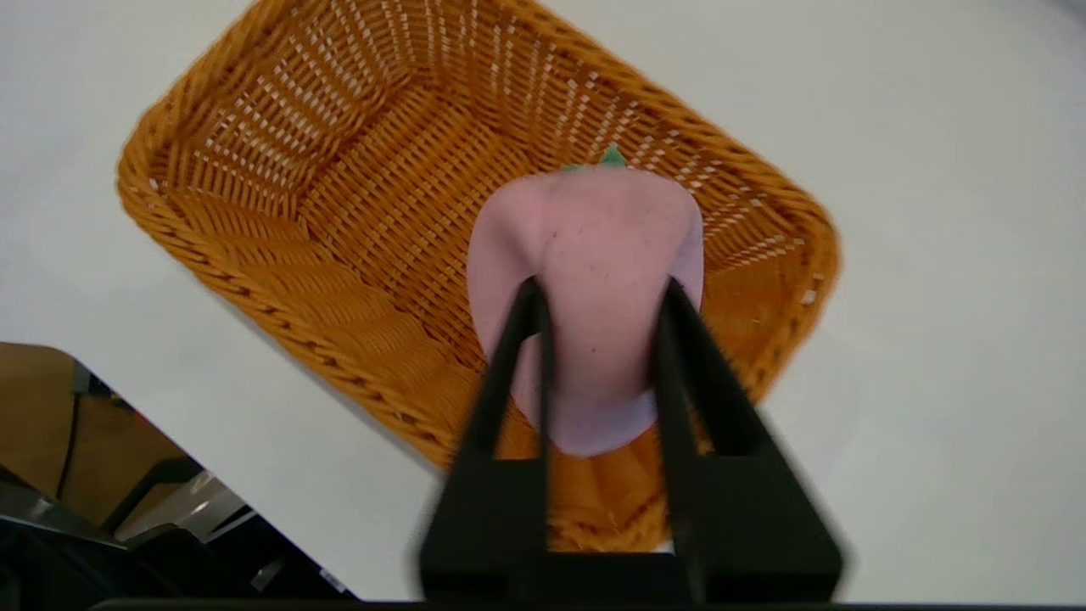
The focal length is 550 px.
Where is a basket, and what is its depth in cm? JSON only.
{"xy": [318, 158], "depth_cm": 35.1}
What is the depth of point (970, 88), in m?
0.402
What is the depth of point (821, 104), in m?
0.397
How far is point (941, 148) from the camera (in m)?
0.390
